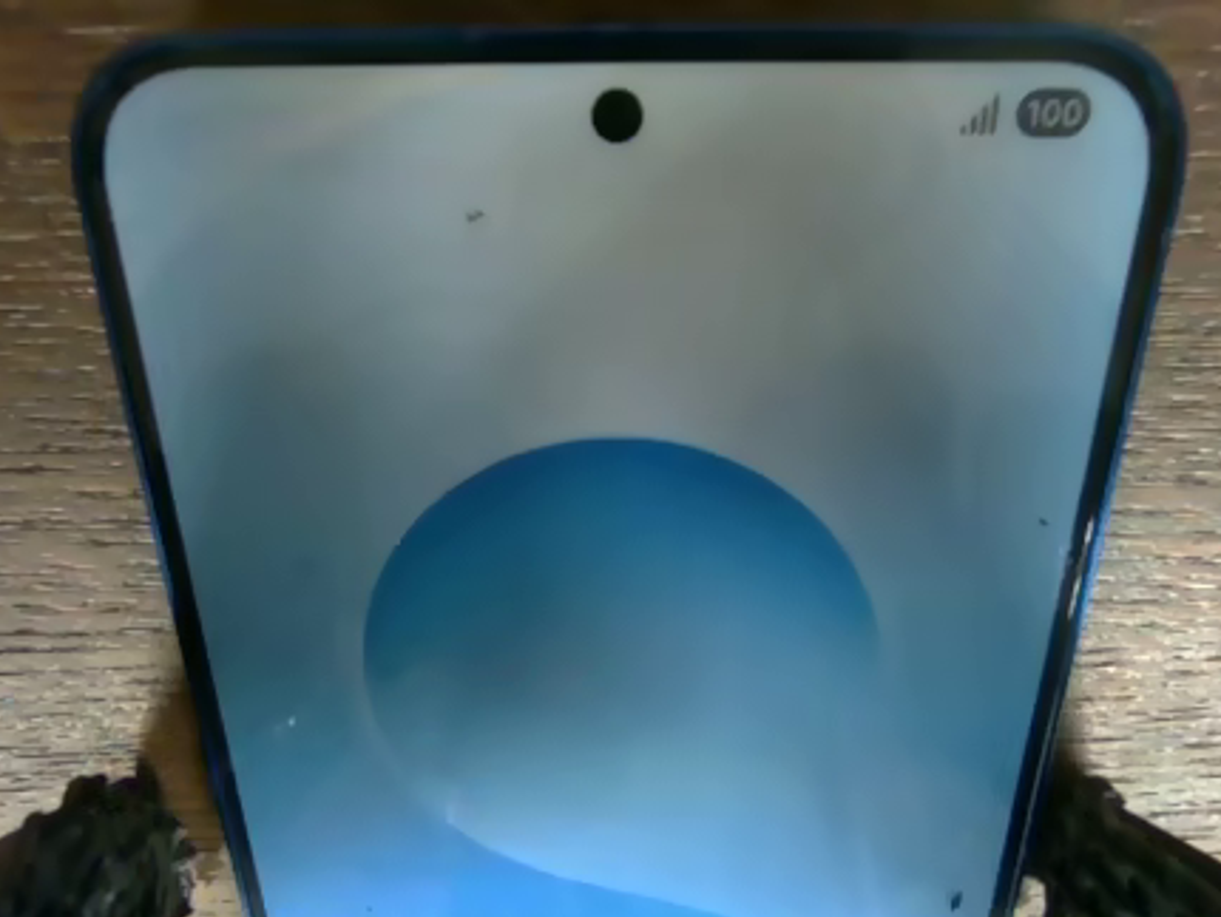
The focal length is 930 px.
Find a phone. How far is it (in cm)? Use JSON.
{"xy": [623, 322], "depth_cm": 6.9}
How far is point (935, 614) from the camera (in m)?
0.079
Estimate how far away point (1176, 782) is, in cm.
9.6
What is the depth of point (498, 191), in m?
0.066
